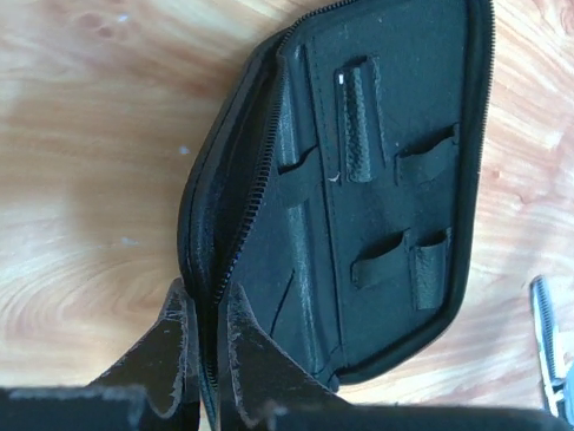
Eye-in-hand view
viewer distance to the spot at pixel (x=226, y=340) (m): 0.097
depth to the spot at pixel (x=383, y=268) (m): 0.290
the spot at pixel (x=91, y=95) camera range (m): 0.156
the spot at pixel (x=74, y=112) observed depth (m): 0.155
the spot at pixel (x=35, y=123) depth value (m): 0.148
nearer to lens (the spot at pixel (x=449, y=39) / the spot at pixel (x=516, y=211)): spot at pixel (x=449, y=39)
